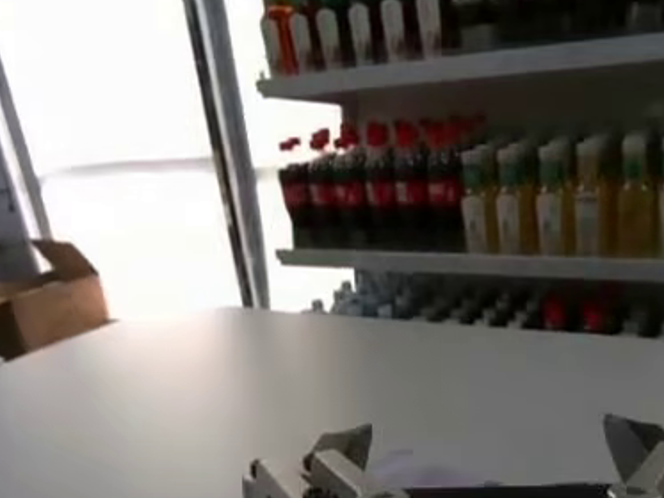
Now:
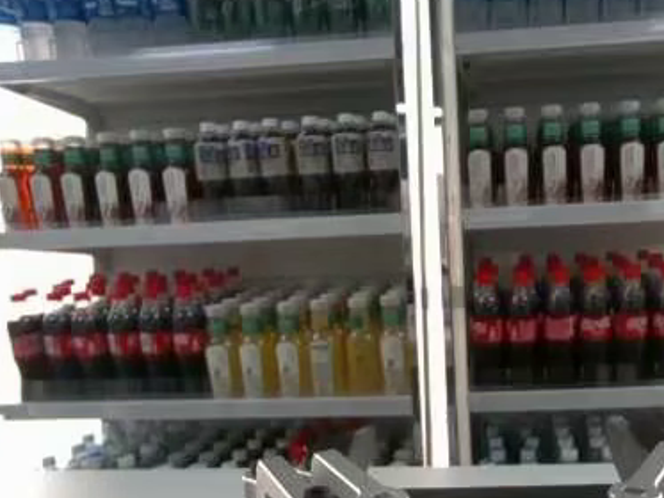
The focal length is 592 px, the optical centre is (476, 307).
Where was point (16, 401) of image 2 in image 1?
[289, 247]
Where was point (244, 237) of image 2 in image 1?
[505, 71]
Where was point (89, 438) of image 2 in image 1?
[347, 286]
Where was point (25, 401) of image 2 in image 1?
[296, 247]
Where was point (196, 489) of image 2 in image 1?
[509, 353]
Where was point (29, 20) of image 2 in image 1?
out of view
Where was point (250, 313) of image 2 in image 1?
[507, 161]
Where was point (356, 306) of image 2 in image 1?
[632, 152]
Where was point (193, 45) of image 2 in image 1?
out of view
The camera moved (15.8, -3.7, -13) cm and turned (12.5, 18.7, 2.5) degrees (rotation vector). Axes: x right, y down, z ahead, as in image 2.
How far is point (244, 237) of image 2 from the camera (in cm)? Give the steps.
Same point in image 1: (505, 71)
Lens distortion: small
Without the rotation = (505, 71) rotated by (-12.5, -18.7, -2.5) degrees = (303, 209)
Disparity in x = 303 − 244 = 59 px
Pixels from centre = 303 − 476 = -173 px
Depth = (focal length × move right − pixels from centre × move ahead) / disparity = (592 × 15.8 − (-173) × (-13)) / 59 = (9353.6 − 2249) / 59 = 7104.6 / 59 = 120.4 cm
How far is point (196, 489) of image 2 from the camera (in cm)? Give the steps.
Same point in image 1: (509, 353)
Lens distortion: small
Without the rotation = (509, 353) rotated by (-12.5, -18.7, -2.5) degrees = (313, 496)
Disparity in x = 313 − 196 = 117 px
Pixels from centre = 313 − 476 = -163 px
Depth = (focal length × move right − pixels from centre × move ahead) / disparity = (592 × 15.8 − (-163) × (-13)) / 117 = (9353.6 − 2119) / 117 = 7234.6 / 117 = 61.8 cm
